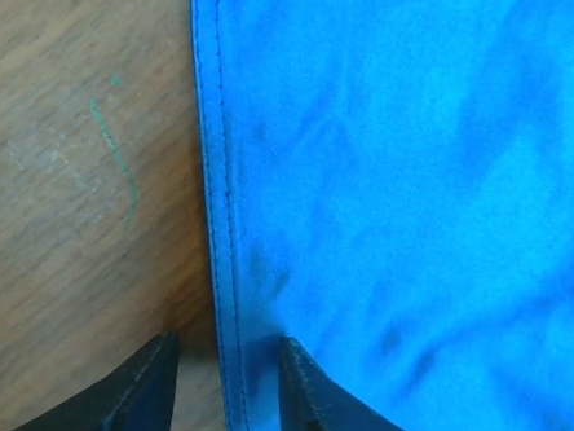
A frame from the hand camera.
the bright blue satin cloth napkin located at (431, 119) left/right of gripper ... Right.
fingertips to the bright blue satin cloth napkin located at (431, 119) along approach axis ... 3.7 centimetres.
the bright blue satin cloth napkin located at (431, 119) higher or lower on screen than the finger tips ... Higher.
